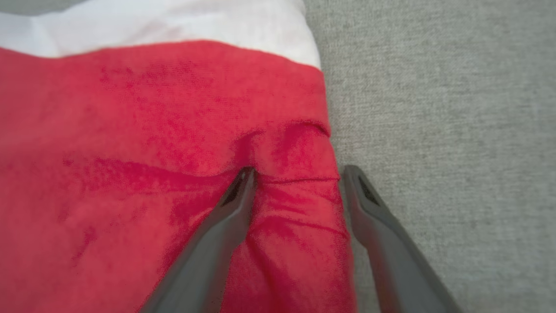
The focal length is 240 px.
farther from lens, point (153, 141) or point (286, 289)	Point (153, 141)
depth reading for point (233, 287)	8.8 cm
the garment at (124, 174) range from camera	11.2 cm
